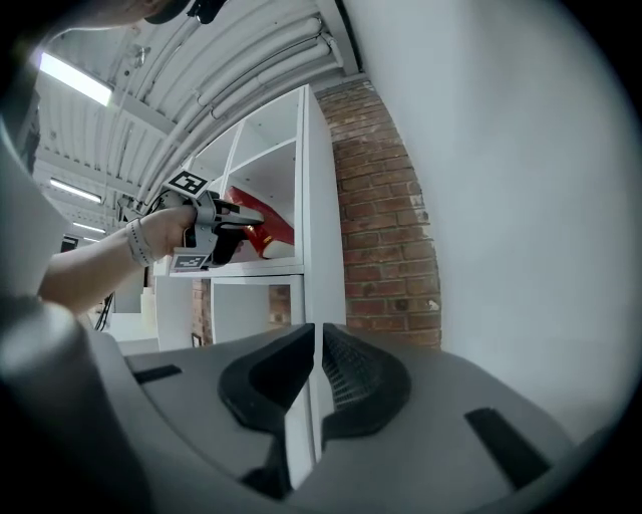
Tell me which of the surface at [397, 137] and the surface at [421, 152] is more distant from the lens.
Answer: the surface at [397, 137]
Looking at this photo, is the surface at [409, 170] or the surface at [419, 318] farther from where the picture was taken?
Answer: the surface at [409, 170]
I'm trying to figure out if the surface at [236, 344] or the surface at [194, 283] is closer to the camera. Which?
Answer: the surface at [236, 344]
